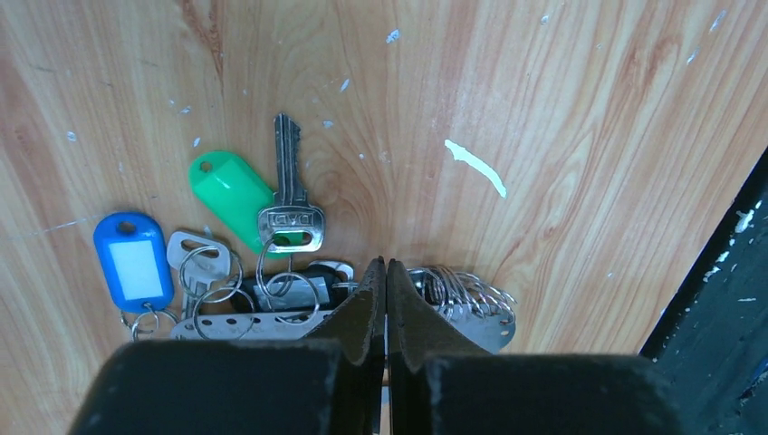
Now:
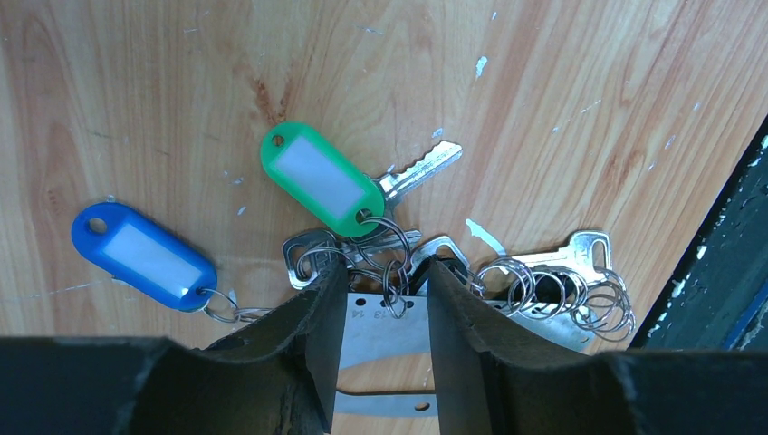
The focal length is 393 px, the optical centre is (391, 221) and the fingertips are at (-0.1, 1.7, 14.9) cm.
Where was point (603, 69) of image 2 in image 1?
out of view
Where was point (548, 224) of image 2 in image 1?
[551, 142]
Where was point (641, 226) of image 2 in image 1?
[682, 140]
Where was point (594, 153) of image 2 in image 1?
[604, 46]
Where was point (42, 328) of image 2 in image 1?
[47, 262]
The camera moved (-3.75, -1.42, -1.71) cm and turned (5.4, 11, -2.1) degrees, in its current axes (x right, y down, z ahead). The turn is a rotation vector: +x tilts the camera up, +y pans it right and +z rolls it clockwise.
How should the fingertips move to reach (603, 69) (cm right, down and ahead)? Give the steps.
In image 1: out of view, so can't triangulate
Depth ≈ 14.3 cm
Right of the camera = (x − centre x) × depth / focal length = (603 − 391) × 14.3 / 393 = 7.7 cm
Down from the camera = (y − centre y) × depth / focal length = (69 − 221) × 14.3 / 393 = -5.5 cm
From the fingertips = (right, down, depth) − fingertips = (7.7, -5.5, 14.3) − (-0.1, 1.7, 14.9) = (7.8, -7.2, -0.6) cm
Is that point where the fingertips would close? no
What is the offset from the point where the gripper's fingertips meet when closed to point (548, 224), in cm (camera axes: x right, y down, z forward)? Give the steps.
In image 1: (551, 142)
Lens distortion: small
Corrected for the turn = (551, 142) rotated by (-5.4, -11, 2.1) degrees = (469, 187)
Shift in x = 469 − 548 = -79 px
Pixels from centre = 469 − 391 = 78 px
Depth = (focal length × move right − pixels from centre × move ahead) / shift = (393 × (-3.75) − 78 × (-1.71)) / (-79) = (-1473.75 − (-133.38)) / (-79) = -1340.37 / (-79) = 17.0 cm
Right of the camera = (x − centre x) × depth / focal length = (548 − 391) × 17.0 / 393 = 6.8 cm
Down from the camera = (y − centre y) × depth / focal length = (224 − 221) × 17.0 / 393 = 0.1 cm
From the fingertips = (right, down, depth) − fingertips = (6.8, 0.1, 17.0) − (-0.1, 1.7, 14.9) = (6.9, -1.6, 2.1) cm
Is that point where the fingertips would close? no
